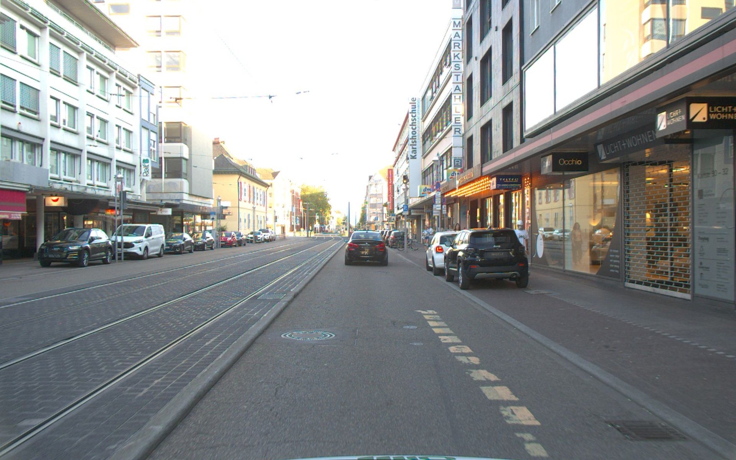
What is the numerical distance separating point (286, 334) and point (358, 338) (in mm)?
1092

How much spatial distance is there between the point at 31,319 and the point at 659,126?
11212 mm

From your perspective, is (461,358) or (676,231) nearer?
(461,358)

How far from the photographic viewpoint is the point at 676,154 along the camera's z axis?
568 inches

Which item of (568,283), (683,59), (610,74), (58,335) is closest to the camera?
(58,335)

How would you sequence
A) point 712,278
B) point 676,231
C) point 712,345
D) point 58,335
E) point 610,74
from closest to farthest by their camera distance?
point 712,345 → point 58,335 → point 712,278 → point 676,231 → point 610,74

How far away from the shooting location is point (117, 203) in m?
38.0

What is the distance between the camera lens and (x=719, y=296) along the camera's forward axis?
11.5 meters

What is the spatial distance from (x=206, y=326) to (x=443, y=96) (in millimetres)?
42410

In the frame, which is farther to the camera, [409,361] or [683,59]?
[683,59]

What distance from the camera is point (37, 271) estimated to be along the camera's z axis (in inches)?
999

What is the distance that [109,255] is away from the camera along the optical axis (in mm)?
30405

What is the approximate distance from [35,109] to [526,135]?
2529 cm

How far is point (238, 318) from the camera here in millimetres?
10216

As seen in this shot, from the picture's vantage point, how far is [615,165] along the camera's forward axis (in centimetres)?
1625

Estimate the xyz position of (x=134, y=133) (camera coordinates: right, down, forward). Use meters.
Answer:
(-17.84, -6.57, 46.11)

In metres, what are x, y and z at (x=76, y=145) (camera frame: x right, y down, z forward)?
(-17.61, -4.56, 36.55)

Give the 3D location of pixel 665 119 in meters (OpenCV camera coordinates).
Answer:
(5.02, -1.75, 10.65)

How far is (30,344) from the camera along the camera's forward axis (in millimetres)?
7878

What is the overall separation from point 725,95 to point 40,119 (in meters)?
32.6

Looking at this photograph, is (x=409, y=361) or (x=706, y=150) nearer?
(x=409, y=361)

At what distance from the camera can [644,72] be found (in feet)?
42.1

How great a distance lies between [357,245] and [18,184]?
14.7 m
